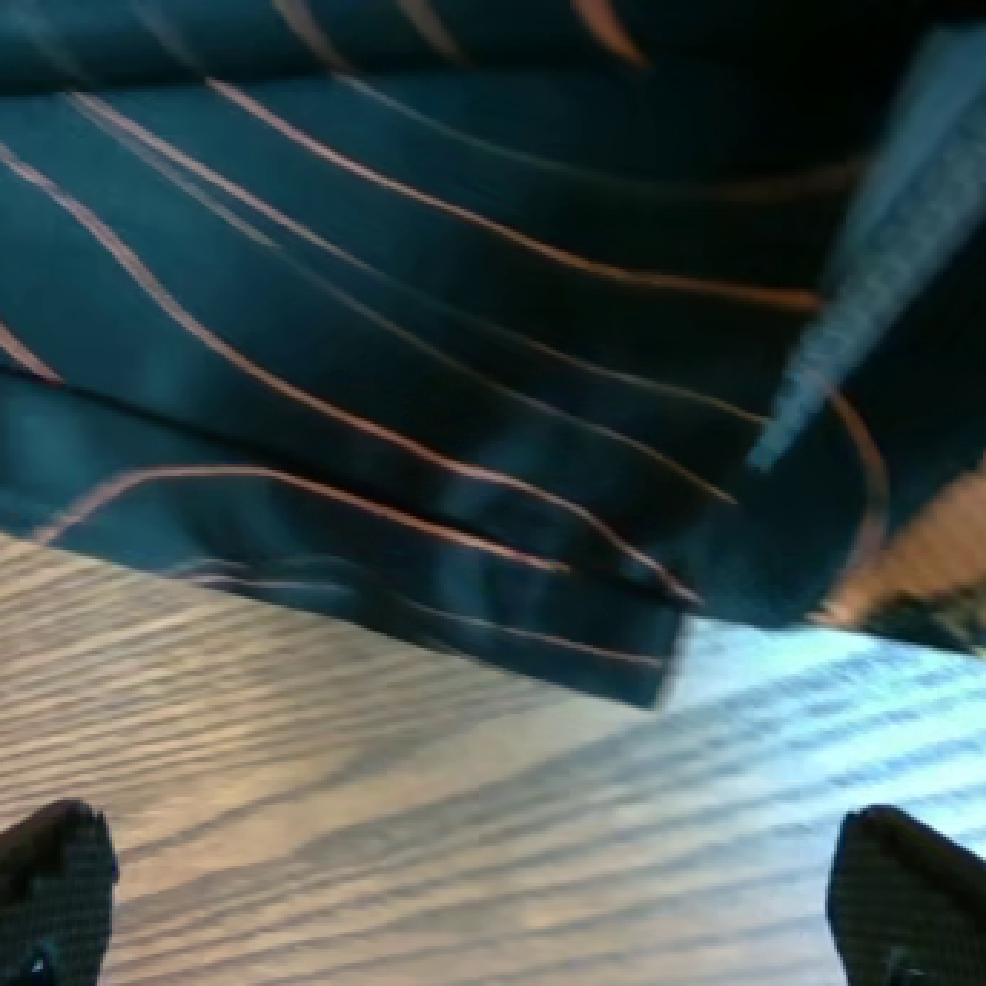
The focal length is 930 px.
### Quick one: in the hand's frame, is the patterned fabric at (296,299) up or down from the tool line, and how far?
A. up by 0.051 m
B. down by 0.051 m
A

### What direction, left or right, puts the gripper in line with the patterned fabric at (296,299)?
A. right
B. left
B

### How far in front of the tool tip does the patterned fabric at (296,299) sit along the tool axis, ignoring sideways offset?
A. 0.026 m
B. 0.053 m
A

